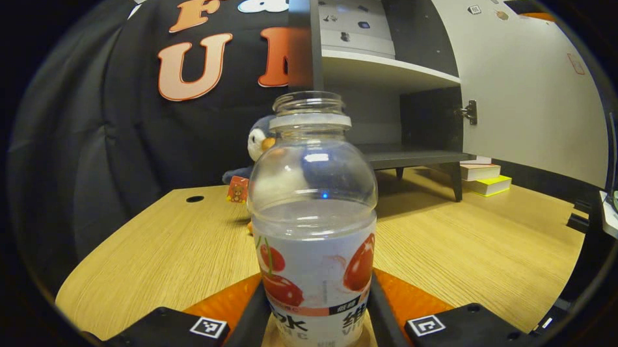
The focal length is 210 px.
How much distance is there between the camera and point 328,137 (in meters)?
0.097

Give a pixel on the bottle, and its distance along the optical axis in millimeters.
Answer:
(313,234), 80 millimeters

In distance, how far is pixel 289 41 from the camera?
19.45 inches

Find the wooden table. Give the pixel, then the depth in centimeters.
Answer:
(161, 260), 24.4 centimeters

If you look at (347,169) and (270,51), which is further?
(270,51)

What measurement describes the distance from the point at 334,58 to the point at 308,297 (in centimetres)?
33.9

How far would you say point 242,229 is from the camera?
373 mm

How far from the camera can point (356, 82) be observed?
1.470ft

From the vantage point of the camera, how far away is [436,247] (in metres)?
0.261

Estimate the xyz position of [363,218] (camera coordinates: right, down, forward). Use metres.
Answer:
(0.025, 0.023, 0.090)

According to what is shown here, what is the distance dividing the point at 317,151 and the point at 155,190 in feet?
2.925

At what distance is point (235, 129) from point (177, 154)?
257 millimetres

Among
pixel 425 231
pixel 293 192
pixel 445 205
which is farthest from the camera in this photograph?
pixel 445 205

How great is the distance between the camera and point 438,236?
288 mm

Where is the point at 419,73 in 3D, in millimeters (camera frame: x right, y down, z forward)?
(214, -226, 316)

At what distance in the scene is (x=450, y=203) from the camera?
41.6 cm

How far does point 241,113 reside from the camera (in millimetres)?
660

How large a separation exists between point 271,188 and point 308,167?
0.065 feet
